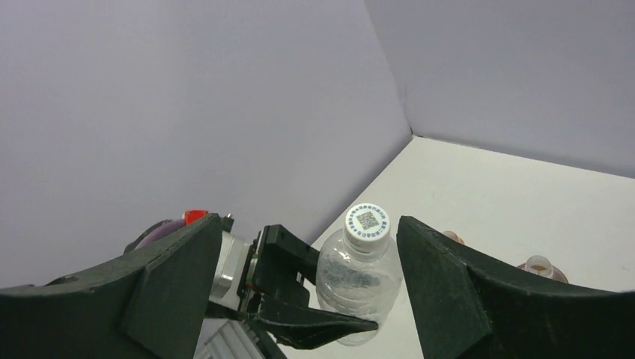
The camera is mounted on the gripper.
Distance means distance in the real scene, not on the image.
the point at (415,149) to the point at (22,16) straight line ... 897 mm
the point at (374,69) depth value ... 868 mm
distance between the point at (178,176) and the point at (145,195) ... 68 mm
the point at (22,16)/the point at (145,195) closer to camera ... The point at (22,16)
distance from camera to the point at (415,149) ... 980 mm
